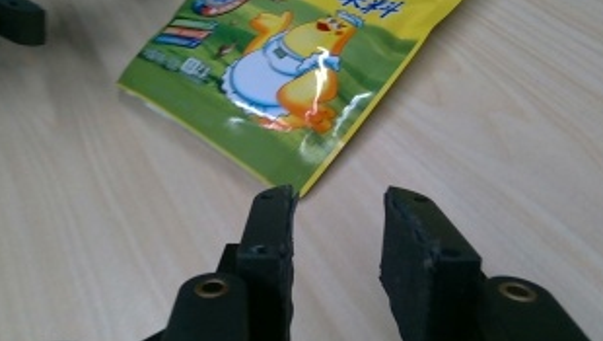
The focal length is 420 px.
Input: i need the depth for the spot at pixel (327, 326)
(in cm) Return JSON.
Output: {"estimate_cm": 15.8}
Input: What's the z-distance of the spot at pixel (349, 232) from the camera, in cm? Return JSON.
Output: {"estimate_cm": 17.6}
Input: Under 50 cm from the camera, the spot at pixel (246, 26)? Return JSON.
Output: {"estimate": true}
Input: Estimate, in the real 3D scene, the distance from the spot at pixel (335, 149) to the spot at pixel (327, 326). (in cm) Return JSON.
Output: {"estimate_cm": 7.6}
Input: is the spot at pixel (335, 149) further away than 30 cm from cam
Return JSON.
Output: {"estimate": false}
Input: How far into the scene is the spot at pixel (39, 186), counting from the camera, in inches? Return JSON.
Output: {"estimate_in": 8.9}
